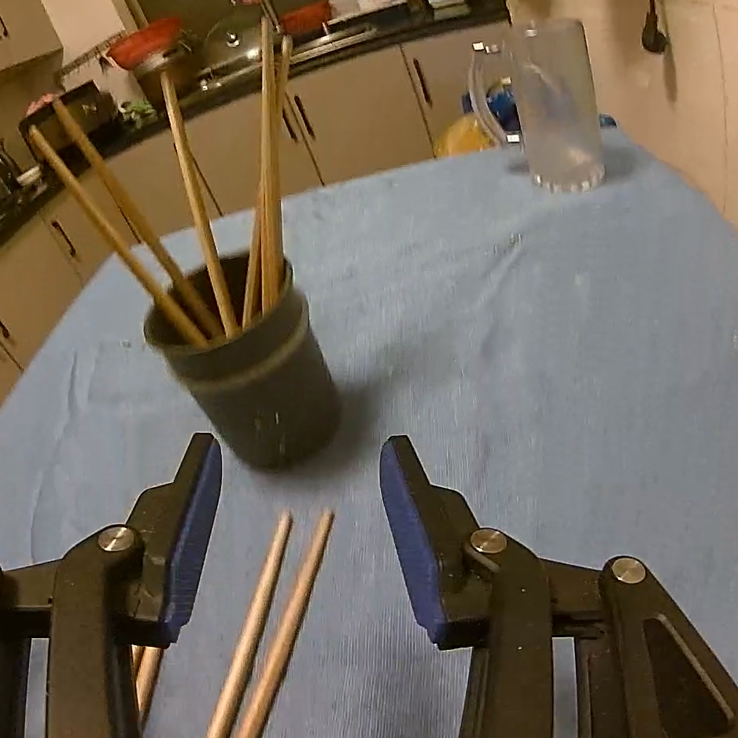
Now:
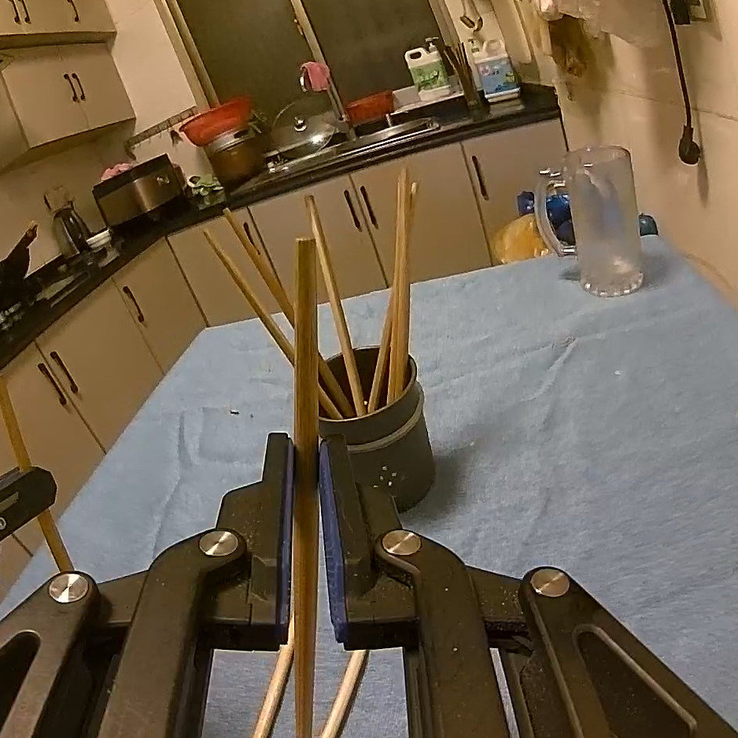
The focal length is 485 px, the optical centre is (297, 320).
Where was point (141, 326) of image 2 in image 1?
[72, 260]
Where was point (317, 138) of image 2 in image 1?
[252, 52]
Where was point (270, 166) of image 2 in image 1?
[203, 84]
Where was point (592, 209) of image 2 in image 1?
[538, 89]
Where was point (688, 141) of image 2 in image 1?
[652, 29]
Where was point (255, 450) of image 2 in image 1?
[144, 392]
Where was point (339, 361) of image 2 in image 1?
[203, 275]
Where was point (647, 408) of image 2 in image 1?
[617, 328]
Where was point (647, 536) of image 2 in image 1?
[622, 506]
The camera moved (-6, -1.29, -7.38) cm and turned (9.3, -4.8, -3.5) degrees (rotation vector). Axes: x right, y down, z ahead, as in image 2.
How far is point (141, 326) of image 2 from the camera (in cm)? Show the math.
Match in image 1: (72, 260)
Lens distortion: too large to triangulate
Depth ≈ 151.8 cm
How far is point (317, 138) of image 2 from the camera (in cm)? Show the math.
Match in image 1: (252, 52)
Lens distortion: too large to triangulate
Depth ≈ 196.9 cm
